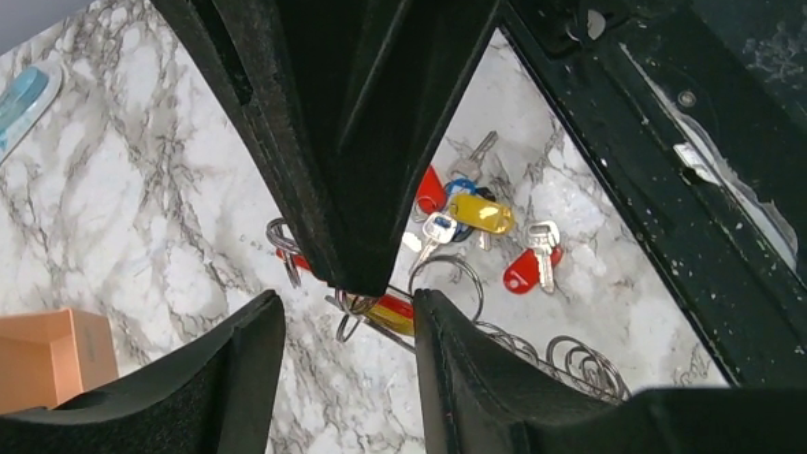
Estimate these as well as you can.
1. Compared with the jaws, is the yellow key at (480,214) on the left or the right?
right
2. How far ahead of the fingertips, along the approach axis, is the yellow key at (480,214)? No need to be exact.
approx. 7 in
